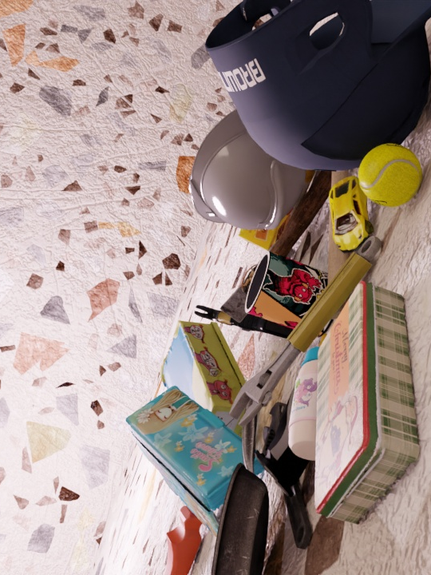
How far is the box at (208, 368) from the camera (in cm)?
117.7
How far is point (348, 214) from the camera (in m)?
0.867
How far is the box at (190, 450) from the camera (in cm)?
103.1
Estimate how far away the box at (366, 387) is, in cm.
66.3
